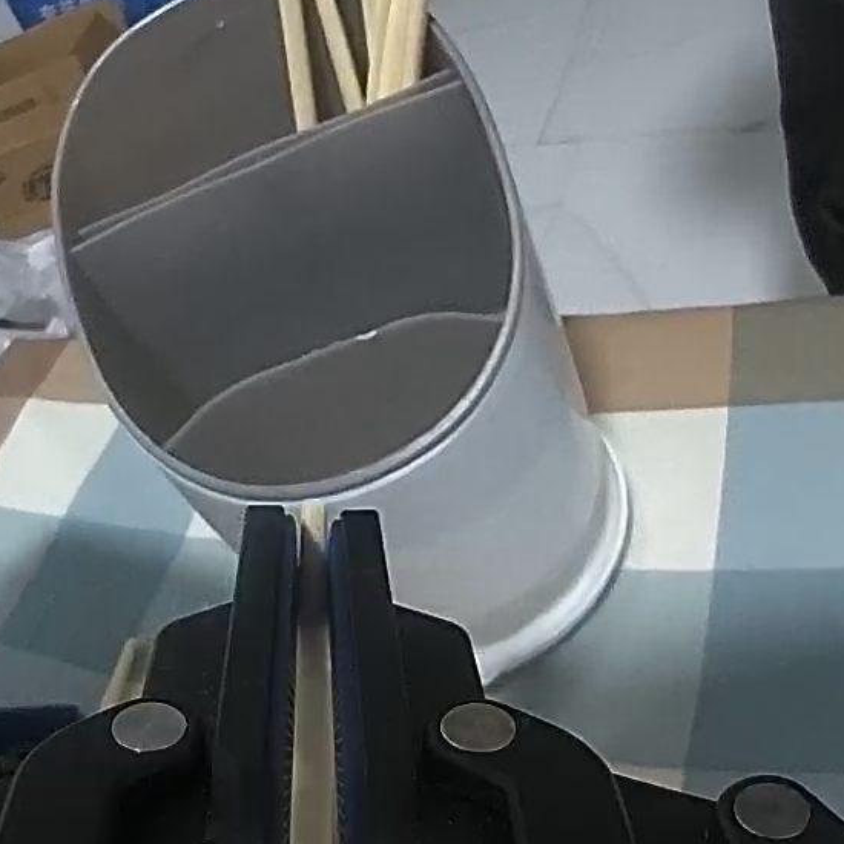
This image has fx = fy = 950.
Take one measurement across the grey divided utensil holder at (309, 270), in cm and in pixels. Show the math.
Physical size ~ 10.2 cm
Edges: (117, 415), (537, 264)
Size in pixels = sqrt((537 - 117)**2 + (415 - 264)**2) = 446 px
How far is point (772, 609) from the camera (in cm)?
23.3
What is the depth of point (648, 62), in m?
1.264
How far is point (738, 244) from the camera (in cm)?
93.4
